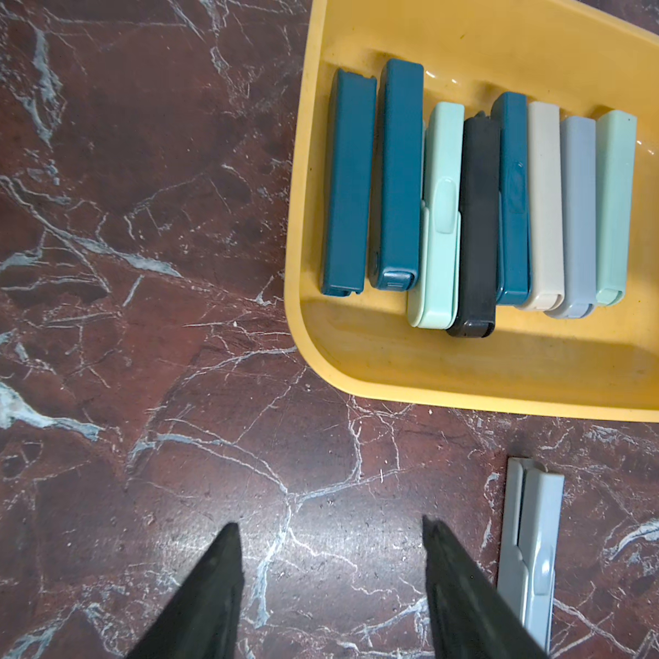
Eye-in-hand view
Query: Which way is the yellow tray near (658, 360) from the fingertips, left or right, and how far?
Result: right 28.6 centimeters
Query: how far ahead of the gripper tips is the yellow tray along its axis
Result: about 21.4 centimeters
